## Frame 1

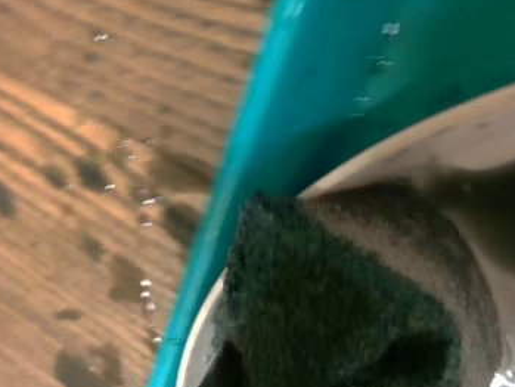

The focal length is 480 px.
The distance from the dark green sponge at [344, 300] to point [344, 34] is 40 millimetres.
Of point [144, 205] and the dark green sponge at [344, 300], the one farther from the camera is point [144, 205].
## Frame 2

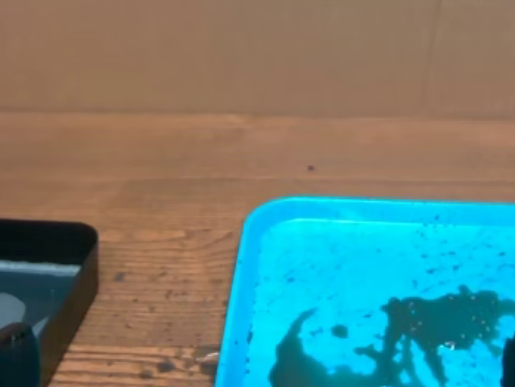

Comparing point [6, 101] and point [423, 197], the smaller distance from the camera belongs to point [423, 197].
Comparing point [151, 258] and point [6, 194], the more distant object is point [6, 194].
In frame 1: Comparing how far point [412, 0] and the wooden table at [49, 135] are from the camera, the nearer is point [412, 0].
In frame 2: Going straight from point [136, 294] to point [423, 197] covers 271 millimetres.
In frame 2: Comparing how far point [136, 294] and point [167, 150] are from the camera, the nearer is point [136, 294].
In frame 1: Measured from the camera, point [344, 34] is 72 millimetres away.
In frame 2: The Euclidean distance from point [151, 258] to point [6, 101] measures 409 millimetres.
